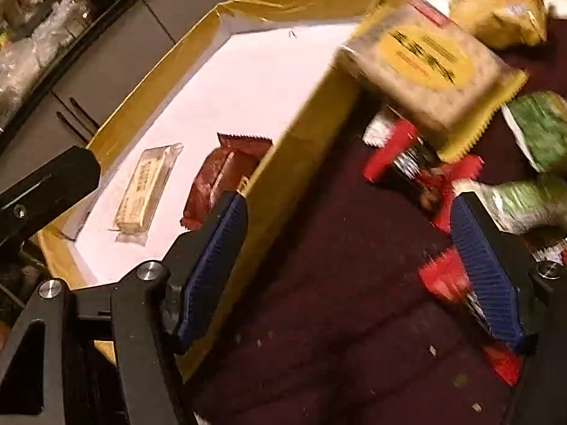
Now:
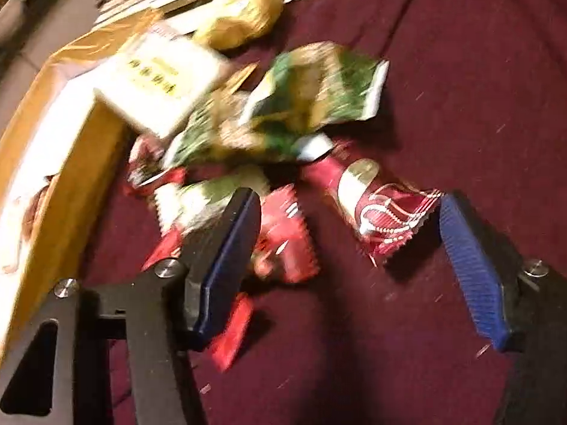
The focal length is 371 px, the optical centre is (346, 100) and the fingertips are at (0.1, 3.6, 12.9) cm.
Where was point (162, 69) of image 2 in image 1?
[435, 51]
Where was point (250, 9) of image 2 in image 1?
[530, 14]
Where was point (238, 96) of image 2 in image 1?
out of view
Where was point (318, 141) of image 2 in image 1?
out of view
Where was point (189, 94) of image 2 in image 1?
[470, 87]
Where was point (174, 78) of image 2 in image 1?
[451, 65]
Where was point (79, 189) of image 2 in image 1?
[300, 160]
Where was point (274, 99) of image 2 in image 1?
out of view
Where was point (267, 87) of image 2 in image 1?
out of view
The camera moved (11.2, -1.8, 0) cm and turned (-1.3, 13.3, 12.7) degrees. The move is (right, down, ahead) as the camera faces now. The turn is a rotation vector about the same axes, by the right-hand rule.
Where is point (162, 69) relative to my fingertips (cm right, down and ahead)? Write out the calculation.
In image 1: (435, 51)
Lens distortion: too large to triangulate
Estimated depth ≈ 21.5 cm
Right of the camera ≈ -11.7 cm
Down from the camera ≈ -2.0 cm
Offset = (right, down, depth) − fingertips = (-11.7, -2.0, 21.5) − (0.1, 3.6, 12.9) = (-11.8, -5.6, 8.6) cm
Between the fingers? no
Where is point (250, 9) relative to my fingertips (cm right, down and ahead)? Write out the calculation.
In image 1: (530, 14)
Lens distortion: too large to triangulate
Estimated depth ≈ 23.0 cm
Right of the camera ≈ -6.2 cm
Down from the camera ≈ -5.9 cm
Offset = (right, down, depth) − fingertips = (-6.2, -5.9, 23.0) − (0.1, 3.6, 12.9) = (-6.3, -9.5, 10.1) cm
Between the fingers? no
